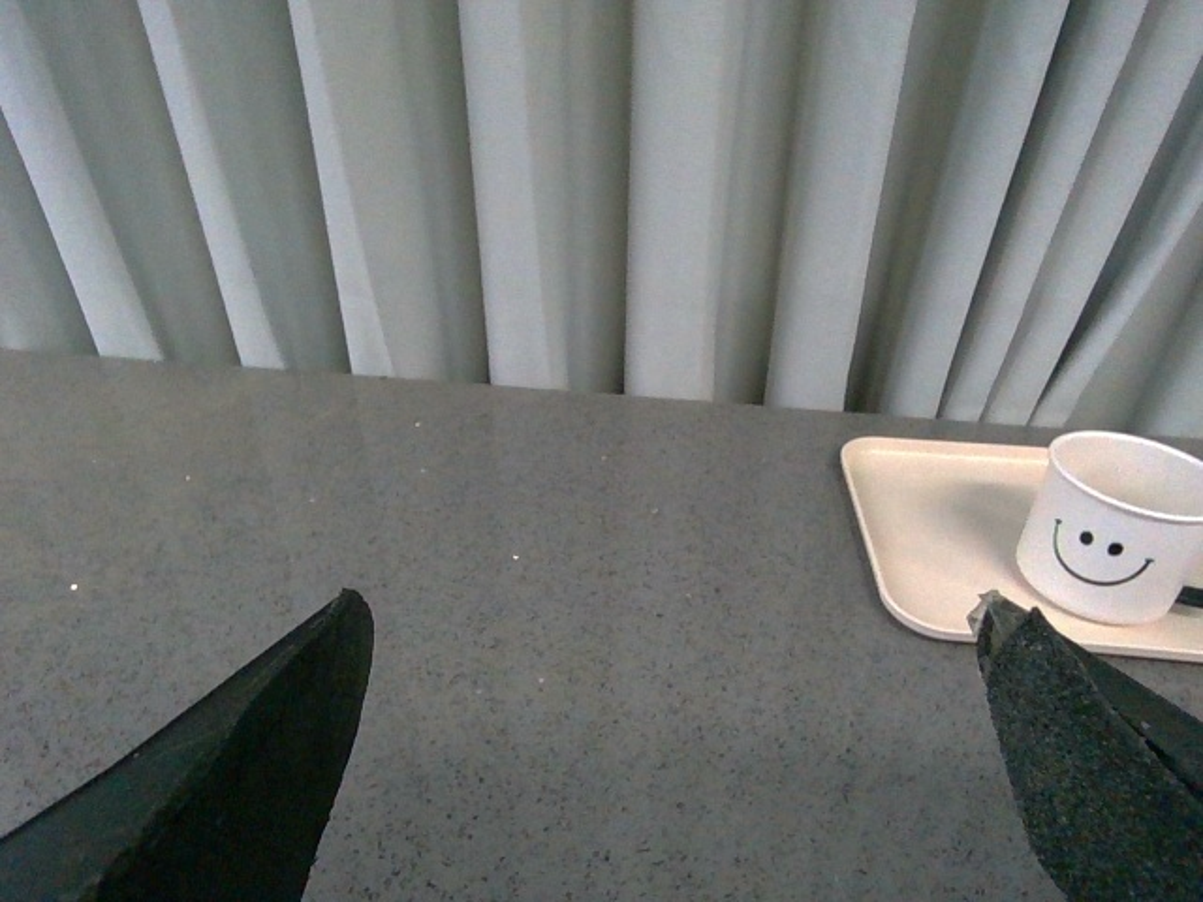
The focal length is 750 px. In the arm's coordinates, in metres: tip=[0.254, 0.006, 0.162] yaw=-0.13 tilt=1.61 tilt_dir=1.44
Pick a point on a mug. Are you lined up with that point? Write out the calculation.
Mug: at (1109, 549)
Spot straight below the gripper: below the picture
Error right in the picture ≈ 0.283 m
Error up in the picture ≈ 0.265 m
Picture right, in the arm's axes = (cos(yaw), sin(yaw)) = (cos(-0.13), sin(-0.13)) = (0.992, -0.130)
Picture up, in the arm's axes = (-sin(yaw), cos(yaw)) = (0.130, 0.992)
Move = error right × picture right + error up × picture up = 0.283 × (0.992, -0.130) + 0.265 × (0.130, 0.992) = (0.315, 0.226) m
Target = tip + move = (0.254, 0.006) + (0.315, 0.226) = (0.569, 0.232) m
Length of the move = √(0.315² + 0.226²) = 0.388 m
Lined up (within 0.02 m)? 0.388 ≥ 0.02, so no
